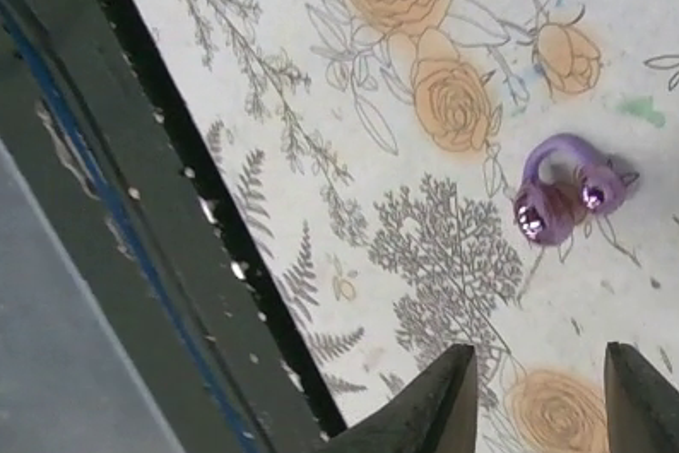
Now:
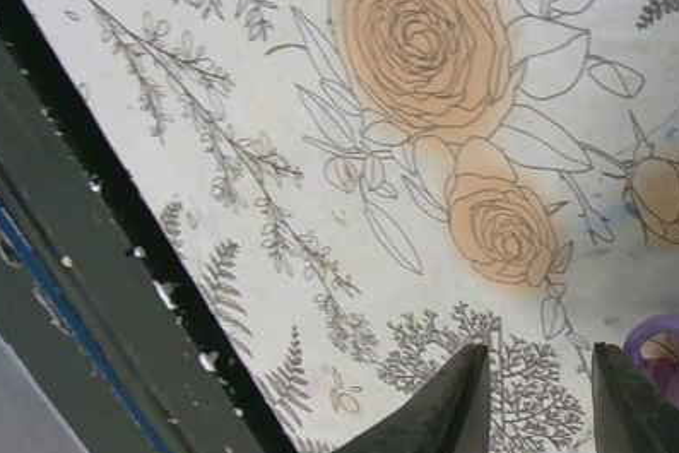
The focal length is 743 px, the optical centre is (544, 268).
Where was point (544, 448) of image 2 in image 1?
[495, 304]
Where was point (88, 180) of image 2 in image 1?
[154, 113]
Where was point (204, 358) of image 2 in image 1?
[236, 266]
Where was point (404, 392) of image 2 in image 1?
[389, 274]
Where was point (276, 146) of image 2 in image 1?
[291, 58]
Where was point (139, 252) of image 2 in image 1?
[189, 172]
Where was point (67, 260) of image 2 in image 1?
[134, 192]
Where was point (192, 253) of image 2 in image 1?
[229, 167]
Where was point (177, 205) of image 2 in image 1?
[219, 124]
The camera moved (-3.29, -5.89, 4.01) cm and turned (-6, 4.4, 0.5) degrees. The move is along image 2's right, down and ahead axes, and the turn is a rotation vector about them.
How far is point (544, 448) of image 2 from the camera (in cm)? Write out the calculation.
In image 1: (495, 304)
Lens distortion: small
Corrected for the turn = (495, 304) rotated by (6, -4.4, -0.5) degrees = (437, 227)
Disparity in y = 227 − 448 = -221 px
Pixels from centre = 227 − 268 = -41 px
Depth = (focal length × move down − pixels from centre × move ahead) ÷ disparity = (743 × (-5.89) − (-41) × 4.01) ÷ (-221) = (-4376.27 − (-164.41)) ÷ (-221) = -4211.86 ÷ (-221) = 19.1 cm
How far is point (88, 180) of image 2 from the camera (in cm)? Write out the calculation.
In image 1: (154, 113)
Lens distortion: small
Corrected for the turn = (154, 113) rotated by (6, -4.4, -0.5) degrees = (63, 24)
Disparity in y = 24 − 180 = -156 px
Pixels from centre = 24 − 268 = -244 px
Depth = (focal length × move down − pixels from centre × move ahead) ÷ disparity = (743 × (-5.89) − (-244) × 4.01) ÷ (-156) = (-4376.27 − (-978.44)) ÷ (-156) = -3397.83 ÷ (-156) = 21.8 cm
